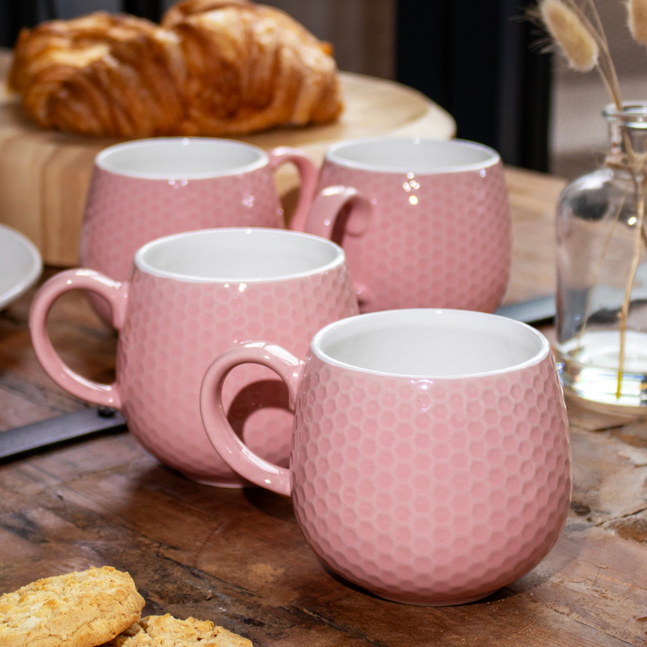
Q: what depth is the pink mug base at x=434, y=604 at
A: roughly 501 mm
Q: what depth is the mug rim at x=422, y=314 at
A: roughly 536 mm
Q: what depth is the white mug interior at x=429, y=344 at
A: roughly 539 mm
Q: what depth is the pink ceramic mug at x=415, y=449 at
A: roughly 475 mm
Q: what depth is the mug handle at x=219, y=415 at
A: roughly 531 mm
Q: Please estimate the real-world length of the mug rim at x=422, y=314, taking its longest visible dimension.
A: roughly 82 mm
